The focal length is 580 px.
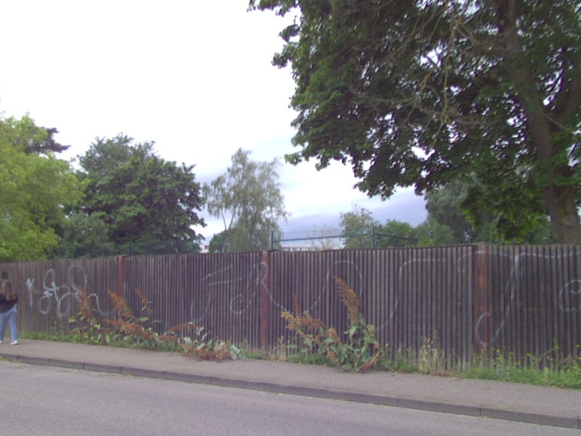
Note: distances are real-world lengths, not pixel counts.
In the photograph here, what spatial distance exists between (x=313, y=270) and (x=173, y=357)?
3241mm

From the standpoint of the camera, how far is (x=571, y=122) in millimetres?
16436

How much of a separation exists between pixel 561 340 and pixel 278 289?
4.78 metres

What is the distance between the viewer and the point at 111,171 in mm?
67924

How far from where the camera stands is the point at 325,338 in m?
10.3

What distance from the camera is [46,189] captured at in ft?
63.1

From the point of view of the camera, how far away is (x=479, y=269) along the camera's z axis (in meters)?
9.77

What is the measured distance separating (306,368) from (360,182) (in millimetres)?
10916

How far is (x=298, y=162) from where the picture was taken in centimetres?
1748

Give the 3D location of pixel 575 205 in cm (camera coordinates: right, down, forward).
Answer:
(788, -29, 1775)

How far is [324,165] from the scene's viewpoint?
18.3 metres

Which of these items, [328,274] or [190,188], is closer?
[328,274]

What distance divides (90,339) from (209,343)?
3.35 m

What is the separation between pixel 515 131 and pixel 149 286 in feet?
36.8

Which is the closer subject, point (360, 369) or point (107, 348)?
point (360, 369)

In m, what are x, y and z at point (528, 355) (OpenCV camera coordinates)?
(3.55, 2.04, 9.28)

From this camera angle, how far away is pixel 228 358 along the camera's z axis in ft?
36.1

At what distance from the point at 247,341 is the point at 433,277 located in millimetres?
3787

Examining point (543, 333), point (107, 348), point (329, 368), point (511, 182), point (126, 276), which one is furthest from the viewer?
point (511, 182)

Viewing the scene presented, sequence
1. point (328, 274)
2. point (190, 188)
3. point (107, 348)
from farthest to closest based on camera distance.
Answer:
point (190, 188)
point (107, 348)
point (328, 274)

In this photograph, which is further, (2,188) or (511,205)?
(511,205)

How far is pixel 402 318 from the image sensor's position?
1027 centimetres

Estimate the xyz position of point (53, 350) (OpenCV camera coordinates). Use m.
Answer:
(-5.25, 2.84, 12.24)
